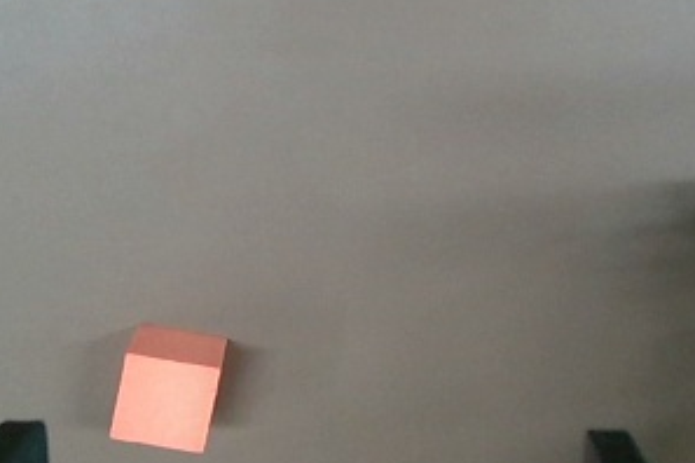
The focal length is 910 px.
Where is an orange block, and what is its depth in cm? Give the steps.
Position in the image: (171, 368)
Edge pixels: (157, 445), (179, 330)
Span in pixels = sqrt((179 - 157)^2 + (445 - 330)^2) = 117 px
Real span ≈ 7.7 cm
Depth = focal length * real span / span in pixels = 910 * 7.7 / 117 = 59.9 cm
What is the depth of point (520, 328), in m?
0.670
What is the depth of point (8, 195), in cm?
62.0
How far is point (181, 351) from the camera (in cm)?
60.7
